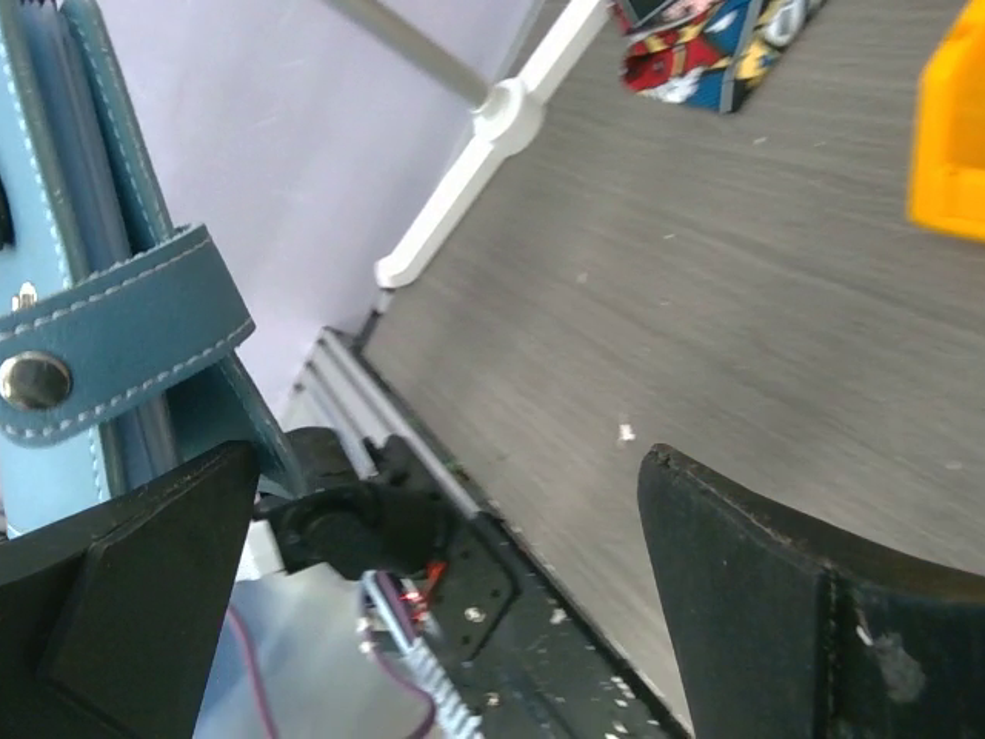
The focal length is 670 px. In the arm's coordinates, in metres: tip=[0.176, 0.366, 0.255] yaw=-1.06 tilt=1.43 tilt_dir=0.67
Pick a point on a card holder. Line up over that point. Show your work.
Card holder: at (65, 231)
Going straight down, the gripper lands at: (441, 458)
Gap right in the picture: about 0.000 m
Gap up in the picture: about 0.019 m
Picture right, in the arm's axes = (cos(yaw), sin(yaw)) = (cos(-1.06), sin(-1.06)) = (0.489, -0.872)
Picture up, in the arm's axes = (-sin(yaw), cos(yaw)) = (0.872, 0.489)
Move = gap right * picture right + gap up * picture up = 0.000 * (0.489, -0.872) + 0.019 * (0.872, 0.489) = (0.017, 0.009) m
Goal = tip + move = (0.176, 0.366) + (0.017, 0.009) = (0.193, 0.375) m
Distance to move = sqrt(0.017^2 + 0.009^2) = 0.019 m
Lined up before the move (within 0.02 m)? 0.019 < 0.02, so yes
